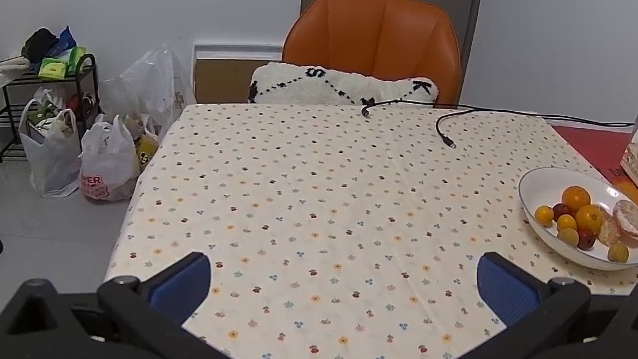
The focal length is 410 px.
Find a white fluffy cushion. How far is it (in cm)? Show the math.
Position in the image: (273, 81)
Edge pixels: (251, 82), (435, 86)
Apparent size = √((435 - 251)² + (86 - 82)²) = 184 px
True size ≈ 46.9 cm
Depth = focal length × true size / apparent size = 410 × 46.9 / 184 = 104.5 cm
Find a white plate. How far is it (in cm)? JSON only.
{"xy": [542, 187], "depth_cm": 50.8}
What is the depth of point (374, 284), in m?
0.36
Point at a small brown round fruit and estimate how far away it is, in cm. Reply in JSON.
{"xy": [569, 237], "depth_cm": 41.3}
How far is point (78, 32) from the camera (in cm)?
156.8
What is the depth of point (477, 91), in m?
1.94
